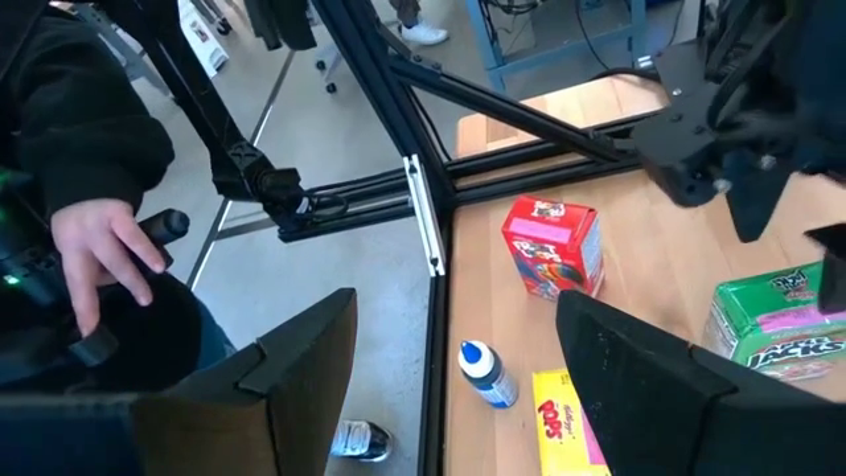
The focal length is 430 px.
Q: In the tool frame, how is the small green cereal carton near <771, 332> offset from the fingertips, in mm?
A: 208 millimetres to the right, 95 millimetres down, 132 millimetres forward
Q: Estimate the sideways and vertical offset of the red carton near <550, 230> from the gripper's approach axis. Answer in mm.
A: 100 millimetres to the right, 70 millimetres down
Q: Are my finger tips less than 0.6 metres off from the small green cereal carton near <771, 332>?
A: Yes
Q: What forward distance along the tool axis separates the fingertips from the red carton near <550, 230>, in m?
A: About 0.250 metres
